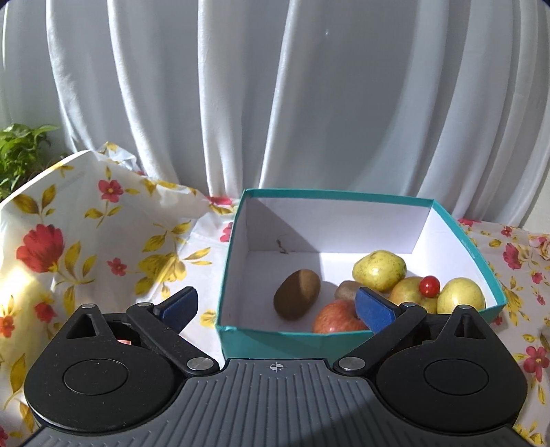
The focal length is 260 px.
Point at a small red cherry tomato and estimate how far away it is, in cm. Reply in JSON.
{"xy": [430, 285], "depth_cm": 24.5}
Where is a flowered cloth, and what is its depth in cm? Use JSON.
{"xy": [86, 248], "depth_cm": 29.4}
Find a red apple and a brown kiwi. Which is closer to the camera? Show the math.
Red apple: pixel (335, 318), depth ≈ 23.4 cm
Brown kiwi: pixel (297, 294), depth ≈ 28.5 cm
Depths: 23.4 < 28.5
Closer: red apple
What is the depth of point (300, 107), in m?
0.386
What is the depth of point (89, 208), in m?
0.309
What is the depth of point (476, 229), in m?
0.454
